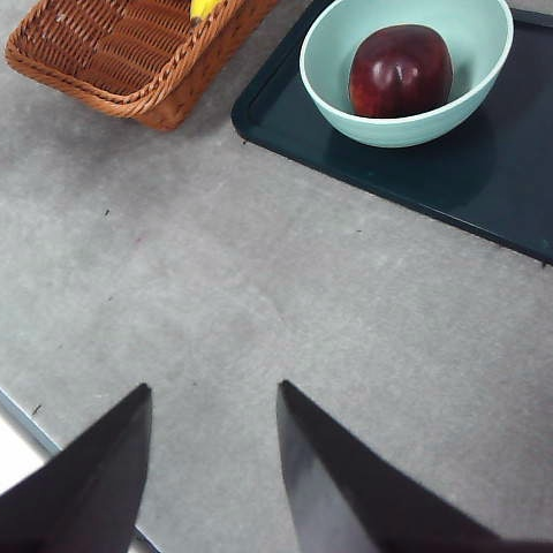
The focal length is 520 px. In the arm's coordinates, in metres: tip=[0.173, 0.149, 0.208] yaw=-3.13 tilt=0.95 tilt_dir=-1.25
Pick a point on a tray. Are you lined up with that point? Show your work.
Tray: pixel (493, 179)
Where the gripper would land if lowered straight down: (345, 495)
Gap right in the image ≈ 0.110 m
Gap up in the image ≈ 0.173 m
Image right, in the arm's axes = (cos(yaw), sin(yaw)) = (cos(-3.13), sin(-3.13)) = (-1.000, -0.012)
Image up, in the arm's axes = (-sin(yaw), cos(yaw)) = (0.012, -1.000)
Move = gap right · image right + gap up · image up = 0.110 · (-1.000, -0.012) + 0.173 · (0.012, -1.000) = (-0.108, -0.174) m
New position = tip + move = (0.173, 0.149) + (-0.108, -0.174) = (0.065, -0.025) m
Distance to move = √((-0.108)² + (-0.174)²) = 0.205 m
Lined up (within 0.02 m)? 0.205 ≥ 0.02, so no
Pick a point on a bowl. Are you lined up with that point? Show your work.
Bowl: pixel (475, 28)
Where the gripper would land if lowered straight down: (345, 495)
Gap right in the image ≈ 0.117 m
Gap up in the image ≈ 0.259 m
Image right, in the arm's axes = (cos(yaw), sin(yaw)) = (cos(-3.13), sin(-3.13)) = (-1.000, -0.012)
Image up, in the arm's axes = (-sin(yaw), cos(yaw)) = (0.012, -1.000)
Move = gap right · image right + gap up · image up = 0.117 · (-1.000, -0.012) + 0.259 · (0.012, -1.000) = (-0.114, -0.260) m
New position = tip + move = (0.173, 0.149) + (-0.114, -0.260) = (0.059, -0.111) m
Distance to move = √((-0.114)² + (-0.260)²) = 0.284 m
Lined up (within 0.02 m)? 0.284 ≥ 0.02, so no
